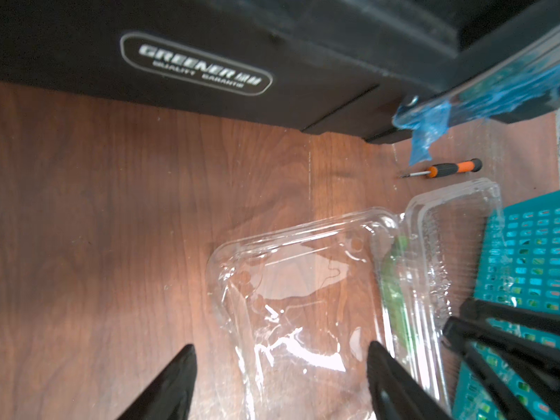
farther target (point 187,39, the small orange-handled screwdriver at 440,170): small orange-handled screwdriver at 440,170
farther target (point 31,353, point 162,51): point 31,353
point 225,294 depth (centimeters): 15
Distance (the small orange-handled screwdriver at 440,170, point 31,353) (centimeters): 34
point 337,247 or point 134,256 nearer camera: point 134,256
